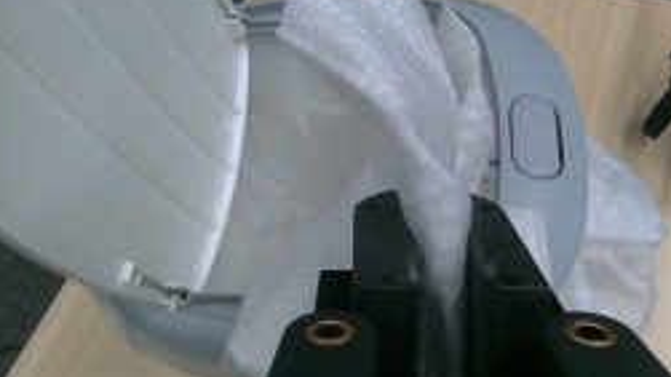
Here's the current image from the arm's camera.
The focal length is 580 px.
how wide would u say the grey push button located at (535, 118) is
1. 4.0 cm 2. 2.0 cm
2. 2.0 cm

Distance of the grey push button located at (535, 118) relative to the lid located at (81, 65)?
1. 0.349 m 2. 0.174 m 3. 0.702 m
2. 0.174 m

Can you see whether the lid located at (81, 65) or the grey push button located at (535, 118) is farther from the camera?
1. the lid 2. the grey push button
2. the grey push button

